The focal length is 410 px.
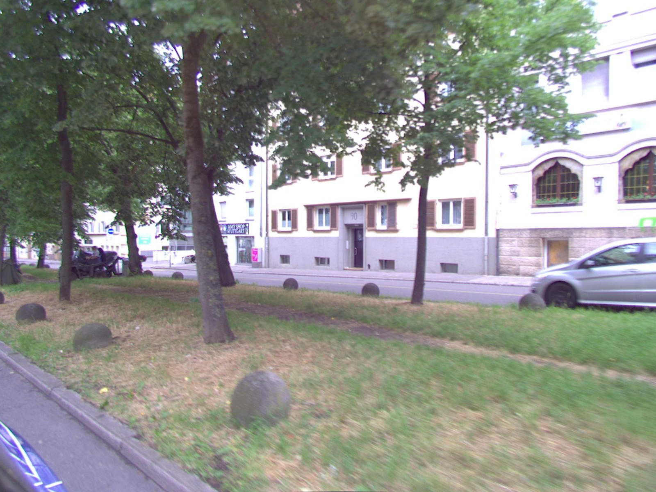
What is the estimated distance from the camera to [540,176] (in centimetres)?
1660

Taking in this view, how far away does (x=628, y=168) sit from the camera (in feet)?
48.0

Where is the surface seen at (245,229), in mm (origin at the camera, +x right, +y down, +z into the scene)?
(-5934, -1161, 30031)

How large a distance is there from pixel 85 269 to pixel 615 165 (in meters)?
22.2

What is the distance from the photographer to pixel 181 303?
9.61m

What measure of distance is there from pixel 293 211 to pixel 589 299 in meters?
19.5

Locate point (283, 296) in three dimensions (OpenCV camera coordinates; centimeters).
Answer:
(-109, 120, 1014)

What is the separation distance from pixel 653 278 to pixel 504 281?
7503 mm

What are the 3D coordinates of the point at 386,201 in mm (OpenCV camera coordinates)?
(3133, -2270, 21437)

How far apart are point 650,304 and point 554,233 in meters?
8.44

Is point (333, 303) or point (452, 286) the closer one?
point (333, 303)

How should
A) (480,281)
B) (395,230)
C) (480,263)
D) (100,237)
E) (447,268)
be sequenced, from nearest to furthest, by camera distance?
(480,281)
(480,263)
(447,268)
(395,230)
(100,237)

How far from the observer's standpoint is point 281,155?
4.70 meters

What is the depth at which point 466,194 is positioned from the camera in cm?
1846

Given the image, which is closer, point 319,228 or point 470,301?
point 470,301

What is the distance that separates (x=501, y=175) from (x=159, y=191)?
14083mm

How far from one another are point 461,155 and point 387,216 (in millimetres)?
13978

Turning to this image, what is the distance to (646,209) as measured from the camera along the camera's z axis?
13951 mm

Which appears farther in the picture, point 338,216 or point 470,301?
point 338,216

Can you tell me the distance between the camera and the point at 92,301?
416 inches

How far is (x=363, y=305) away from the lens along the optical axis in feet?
27.5

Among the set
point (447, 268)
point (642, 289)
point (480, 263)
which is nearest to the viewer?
point (642, 289)

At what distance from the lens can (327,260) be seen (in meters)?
25.1
